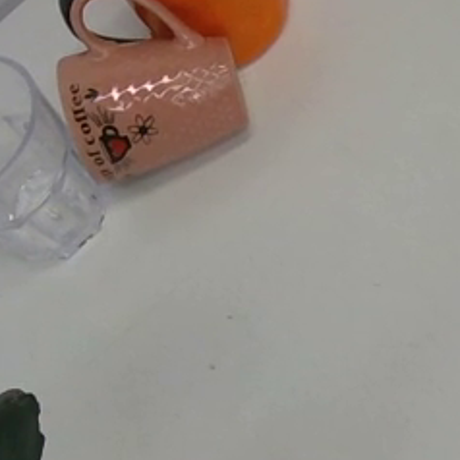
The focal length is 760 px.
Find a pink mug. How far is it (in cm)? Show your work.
Position in the image: (155, 105)
Opposite edges: (61, 97), (226, 44)
Span in the image = √((226 − 61)² + (97 − 44)²) = 173 px
Real span ≈ 8.8 cm
Distance from the camera = focal length × real span ÷ span in the image = 760 × 8.8 ÷ 173 = 38.7 cm
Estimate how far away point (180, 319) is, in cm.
39.5
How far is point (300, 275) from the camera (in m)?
0.384
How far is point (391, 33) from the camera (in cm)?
41.7
